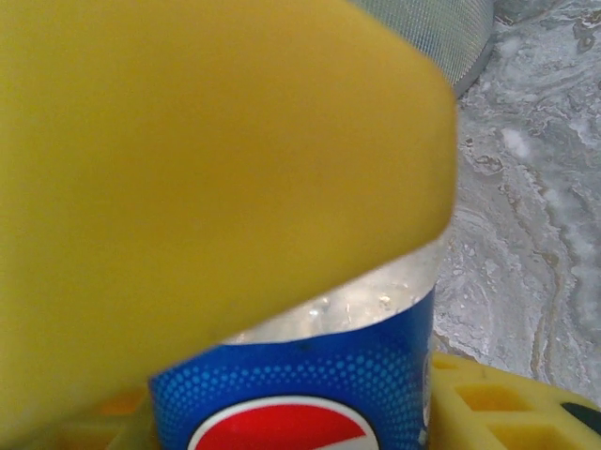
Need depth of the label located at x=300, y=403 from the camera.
About 53 mm.
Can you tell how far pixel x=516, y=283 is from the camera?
About 228 mm.
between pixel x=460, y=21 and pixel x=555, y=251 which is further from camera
Pixel x=460, y=21.
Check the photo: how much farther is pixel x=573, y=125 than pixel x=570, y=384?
About 68 mm.
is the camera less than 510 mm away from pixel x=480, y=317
Yep.
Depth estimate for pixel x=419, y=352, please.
About 61 mm.
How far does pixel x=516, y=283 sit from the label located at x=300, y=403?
About 222 mm.
